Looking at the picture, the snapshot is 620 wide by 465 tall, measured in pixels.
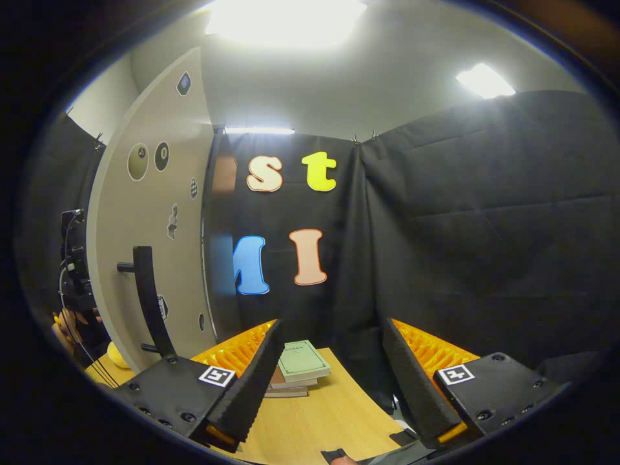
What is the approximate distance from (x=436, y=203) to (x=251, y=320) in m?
0.933

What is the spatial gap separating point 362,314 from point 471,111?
115.2cm

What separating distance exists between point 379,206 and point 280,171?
517mm

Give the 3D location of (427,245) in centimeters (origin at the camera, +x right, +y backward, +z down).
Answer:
(43.9, -68.1, 5.5)

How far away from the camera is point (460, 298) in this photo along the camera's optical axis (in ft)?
1.749

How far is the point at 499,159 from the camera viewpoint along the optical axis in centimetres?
42.9

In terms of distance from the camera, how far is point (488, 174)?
0.473 metres

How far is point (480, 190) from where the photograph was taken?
1.656ft

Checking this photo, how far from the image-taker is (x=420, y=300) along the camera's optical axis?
670 mm

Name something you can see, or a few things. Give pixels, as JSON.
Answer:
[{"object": "long dark bar handle", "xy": [149, 300]}, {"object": "woodgrain table", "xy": [318, 420]}]

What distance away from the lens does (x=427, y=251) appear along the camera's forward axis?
0.681 metres

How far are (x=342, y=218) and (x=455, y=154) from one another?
0.641m

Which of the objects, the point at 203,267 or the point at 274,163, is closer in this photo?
the point at 203,267

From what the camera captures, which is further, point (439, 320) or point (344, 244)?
point (344, 244)

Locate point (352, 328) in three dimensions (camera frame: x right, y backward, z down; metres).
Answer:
(0.197, -0.899, 0.535)

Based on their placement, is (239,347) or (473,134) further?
(473,134)

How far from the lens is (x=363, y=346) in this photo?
2.806 feet

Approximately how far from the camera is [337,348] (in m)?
0.901
